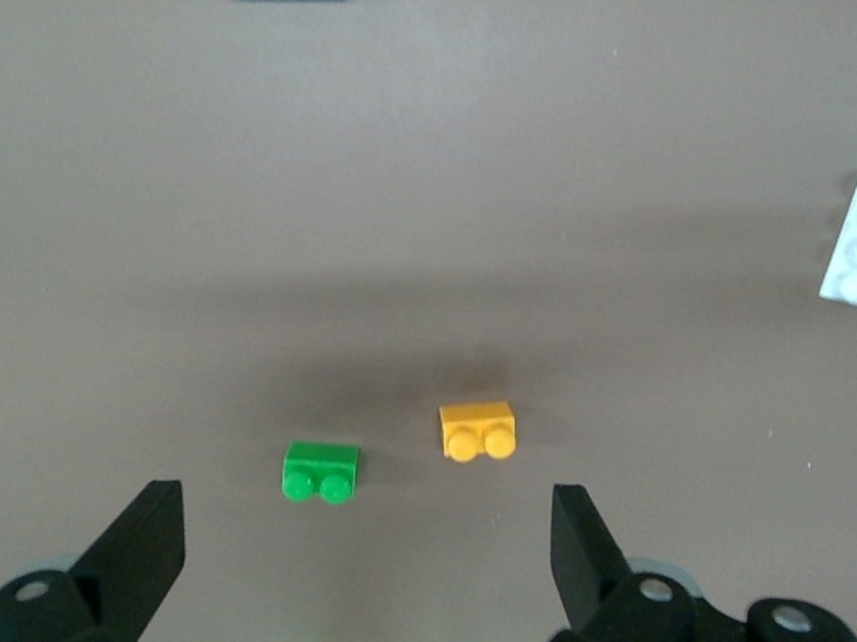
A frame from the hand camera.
Q: After a horizontal mirror of the image, is the green two-stud brick at (317, 468) found to the right or left of the yellow block at (475, 428)?
A) right B) left
A: A
Q: If the yellow block at (475, 428) were in the middle of the frame, which direction, left or right, would the camera turn to put the green two-stud brick at (317, 468) there instead?
A) left B) right
A: A
